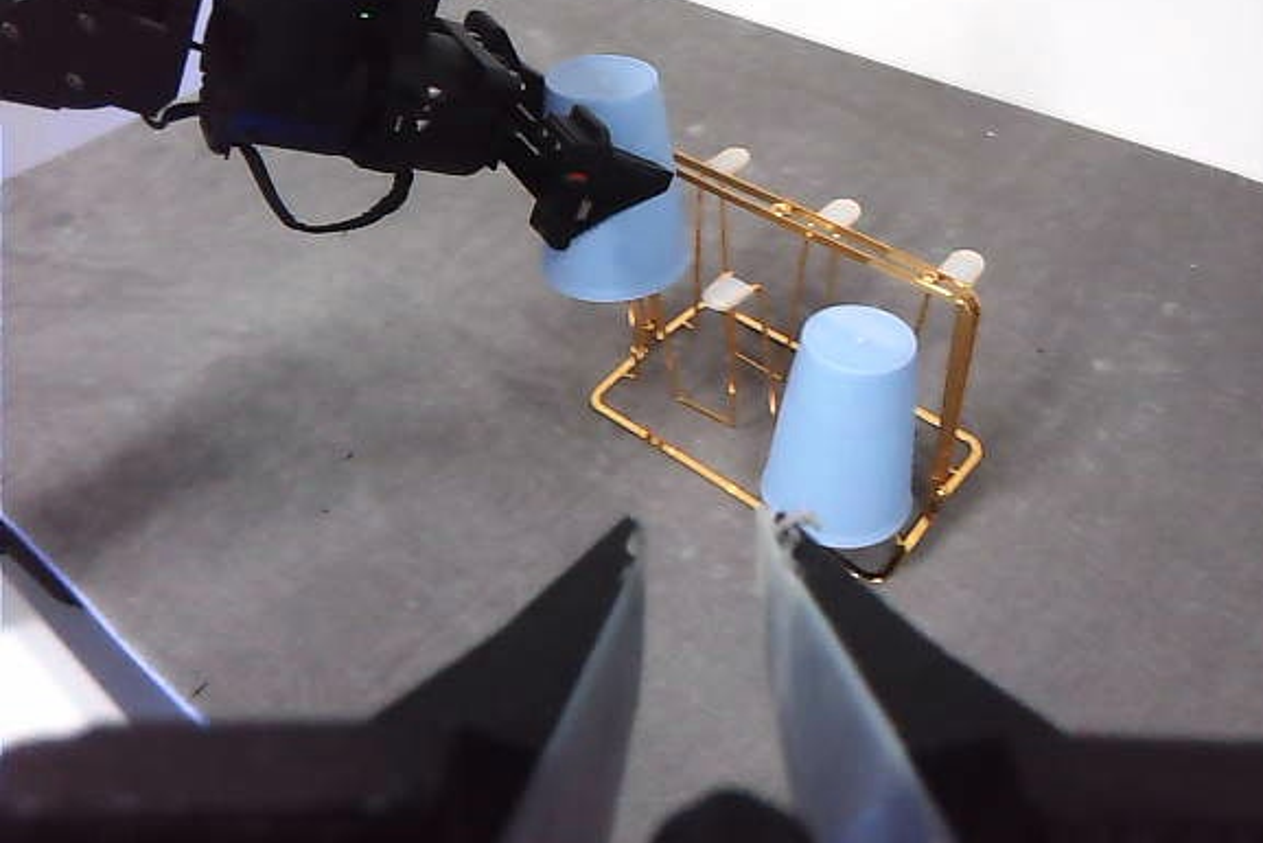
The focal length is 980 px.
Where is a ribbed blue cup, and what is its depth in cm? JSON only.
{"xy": [839, 467], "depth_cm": 48.1}
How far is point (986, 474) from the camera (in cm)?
59.5
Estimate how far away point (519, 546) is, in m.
0.565
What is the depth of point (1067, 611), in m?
0.530
